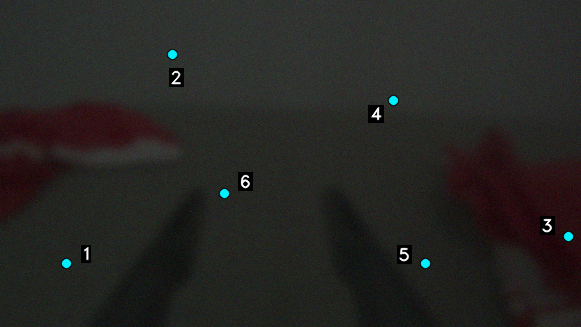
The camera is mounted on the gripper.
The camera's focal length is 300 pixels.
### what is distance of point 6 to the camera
10.1 in

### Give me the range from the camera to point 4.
25.7 in

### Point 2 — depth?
22.5 in

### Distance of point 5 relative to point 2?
22.3 in

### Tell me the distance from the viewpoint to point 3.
8.0 in

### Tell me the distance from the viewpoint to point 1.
7.3 in

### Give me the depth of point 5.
8.5 in

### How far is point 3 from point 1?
13.7 in

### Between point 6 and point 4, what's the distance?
20.0 in

